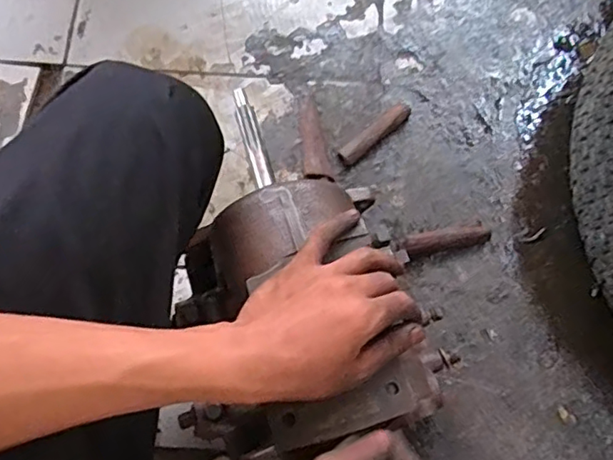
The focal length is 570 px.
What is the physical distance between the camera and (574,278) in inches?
25.44

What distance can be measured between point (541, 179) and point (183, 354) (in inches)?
20.14

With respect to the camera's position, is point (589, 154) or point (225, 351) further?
point (589, 154)

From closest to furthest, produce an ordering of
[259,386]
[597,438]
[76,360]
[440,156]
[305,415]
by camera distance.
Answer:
[76,360] < [259,386] < [305,415] < [597,438] < [440,156]

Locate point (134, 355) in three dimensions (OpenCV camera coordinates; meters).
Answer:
(-0.098, 0.071, 0.322)

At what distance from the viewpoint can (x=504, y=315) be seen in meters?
0.630

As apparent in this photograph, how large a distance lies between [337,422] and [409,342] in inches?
2.94

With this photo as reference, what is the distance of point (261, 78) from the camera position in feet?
2.370

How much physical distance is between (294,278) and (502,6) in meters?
0.563

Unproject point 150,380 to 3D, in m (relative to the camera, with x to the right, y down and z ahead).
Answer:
(-0.088, 0.085, 0.320)

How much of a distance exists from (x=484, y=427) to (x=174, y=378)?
0.393 meters

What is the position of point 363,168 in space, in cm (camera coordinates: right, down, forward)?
(6.9, -7.4, 68.3)

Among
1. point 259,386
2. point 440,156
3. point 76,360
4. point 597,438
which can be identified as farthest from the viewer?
point 440,156

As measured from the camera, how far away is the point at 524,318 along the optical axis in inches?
24.74

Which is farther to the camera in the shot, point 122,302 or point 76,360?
point 122,302

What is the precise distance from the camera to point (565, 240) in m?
0.658

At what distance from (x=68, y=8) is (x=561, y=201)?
67.0cm

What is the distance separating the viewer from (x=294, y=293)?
15.13 inches

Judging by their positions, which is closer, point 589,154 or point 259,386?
point 259,386

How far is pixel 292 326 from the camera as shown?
1.209 ft

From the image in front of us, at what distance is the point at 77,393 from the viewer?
302 millimetres

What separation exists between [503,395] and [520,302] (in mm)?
104

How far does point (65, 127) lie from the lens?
1.233 ft
